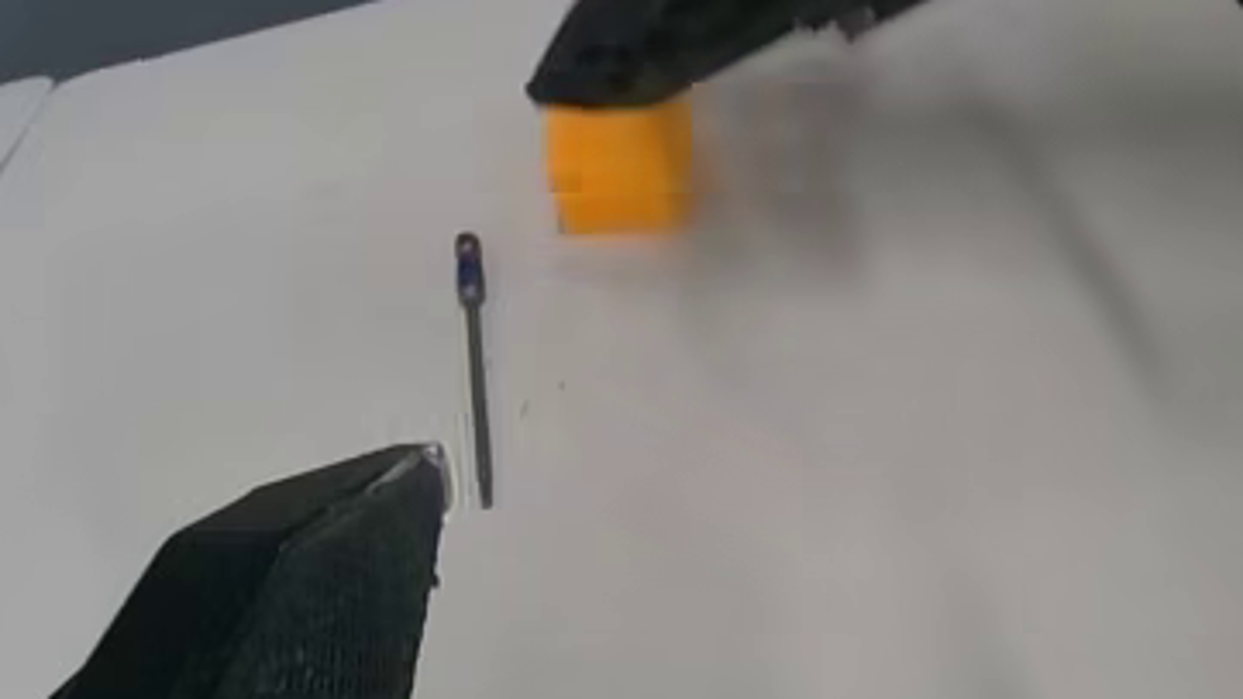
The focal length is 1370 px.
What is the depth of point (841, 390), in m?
0.296
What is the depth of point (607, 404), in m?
0.308
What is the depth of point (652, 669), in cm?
24.8
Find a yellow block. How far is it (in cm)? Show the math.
Pixel: (621, 167)
Edge pixels: (548, 172), (689, 164)
Size in the image = √((689 − 548)² + (172 − 164)²) = 141 px
True size ≈ 3.6 cm
Distance from the camera = focal length × true size / size in the image = 1370 × 3.6 / 141 = 35.0 cm
